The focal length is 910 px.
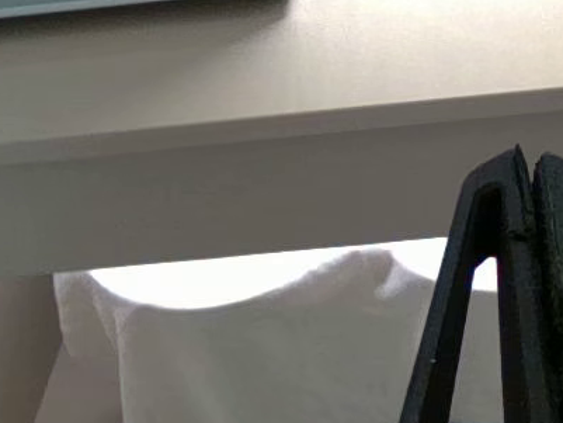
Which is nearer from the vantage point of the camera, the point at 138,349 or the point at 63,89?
the point at 63,89

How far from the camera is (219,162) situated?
19.70 inches

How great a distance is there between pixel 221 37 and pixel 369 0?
8.9cm

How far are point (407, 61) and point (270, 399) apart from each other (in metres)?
0.385

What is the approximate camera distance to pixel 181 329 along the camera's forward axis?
758 mm

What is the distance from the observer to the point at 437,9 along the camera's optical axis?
1.720 ft

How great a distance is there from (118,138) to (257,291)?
277 millimetres

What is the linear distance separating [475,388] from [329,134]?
0.329m

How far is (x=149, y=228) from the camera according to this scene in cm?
53.9

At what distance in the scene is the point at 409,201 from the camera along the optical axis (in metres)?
0.511

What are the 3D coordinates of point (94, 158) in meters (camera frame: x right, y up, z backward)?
(-0.094, 0.028, -0.504)

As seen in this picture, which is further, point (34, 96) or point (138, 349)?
point (138, 349)

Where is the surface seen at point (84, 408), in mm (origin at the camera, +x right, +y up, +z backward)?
(-199, -206, -1003)

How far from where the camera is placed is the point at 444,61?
0.485 metres

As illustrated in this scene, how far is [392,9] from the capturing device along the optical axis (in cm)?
53.2

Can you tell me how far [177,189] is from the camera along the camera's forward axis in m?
0.516

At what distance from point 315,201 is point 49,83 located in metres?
0.158

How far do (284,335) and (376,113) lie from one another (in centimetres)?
32.3

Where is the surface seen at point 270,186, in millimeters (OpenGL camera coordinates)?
(-4, 14, -509)

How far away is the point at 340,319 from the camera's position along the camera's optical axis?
0.743 meters
